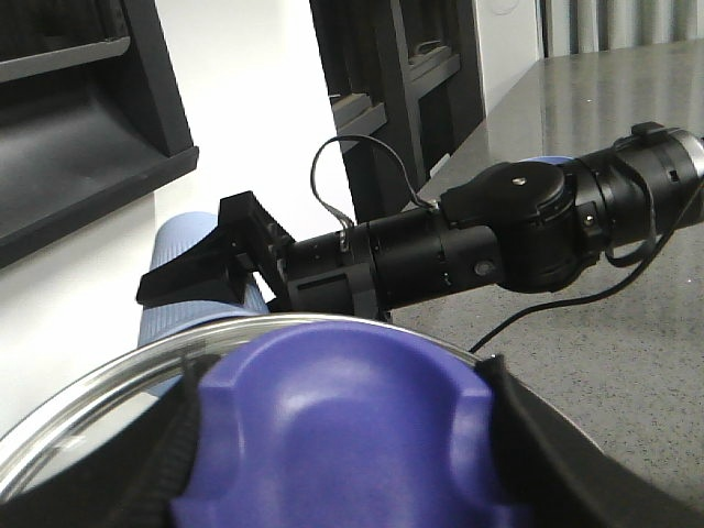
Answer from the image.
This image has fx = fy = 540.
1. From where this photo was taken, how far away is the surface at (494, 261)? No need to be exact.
32 cm
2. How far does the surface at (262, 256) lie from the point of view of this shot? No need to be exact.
32 cm
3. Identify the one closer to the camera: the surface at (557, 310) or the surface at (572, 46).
the surface at (557, 310)
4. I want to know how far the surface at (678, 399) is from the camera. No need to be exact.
54 cm
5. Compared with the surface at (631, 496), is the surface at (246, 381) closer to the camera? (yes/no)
no
